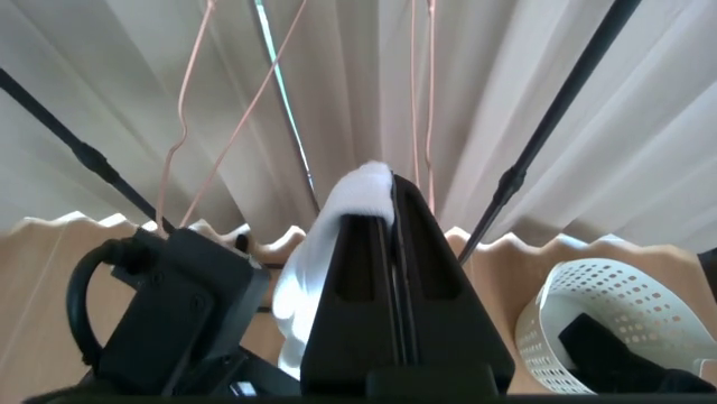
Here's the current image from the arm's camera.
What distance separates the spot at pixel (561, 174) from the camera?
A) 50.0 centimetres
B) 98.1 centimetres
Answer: B
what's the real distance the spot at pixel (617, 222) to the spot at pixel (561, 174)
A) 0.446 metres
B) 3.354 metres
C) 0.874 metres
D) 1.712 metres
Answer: A
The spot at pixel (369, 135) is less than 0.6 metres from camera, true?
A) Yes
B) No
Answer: B
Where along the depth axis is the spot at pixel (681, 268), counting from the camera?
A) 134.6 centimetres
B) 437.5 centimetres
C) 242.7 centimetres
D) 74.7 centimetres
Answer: A
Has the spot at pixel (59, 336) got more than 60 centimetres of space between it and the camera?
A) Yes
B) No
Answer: A
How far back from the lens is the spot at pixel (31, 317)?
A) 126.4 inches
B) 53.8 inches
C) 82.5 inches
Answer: B
